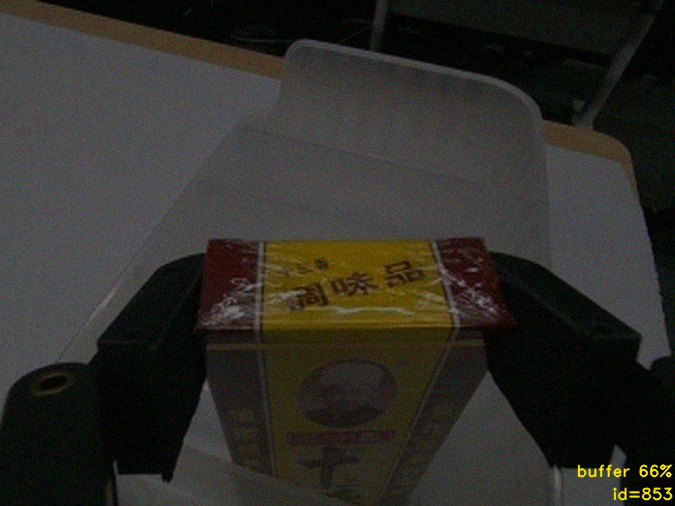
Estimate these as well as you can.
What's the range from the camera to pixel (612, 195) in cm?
~33.3 cm
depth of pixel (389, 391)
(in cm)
~9.2 cm
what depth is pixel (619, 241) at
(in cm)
~30.1 cm
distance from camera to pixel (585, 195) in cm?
~33.0 cm
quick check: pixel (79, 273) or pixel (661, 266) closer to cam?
pixel (79, 273)
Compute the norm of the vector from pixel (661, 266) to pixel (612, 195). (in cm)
~114.4 cm
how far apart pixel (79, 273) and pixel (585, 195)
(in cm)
~32.8 cm
